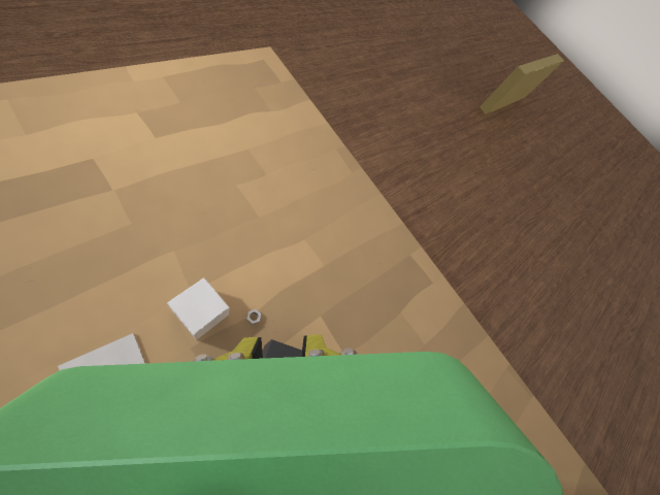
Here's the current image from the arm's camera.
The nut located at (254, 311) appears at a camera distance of 384 millimetres.
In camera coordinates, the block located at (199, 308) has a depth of 331 millimetres.
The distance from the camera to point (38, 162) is 380 millimetres.
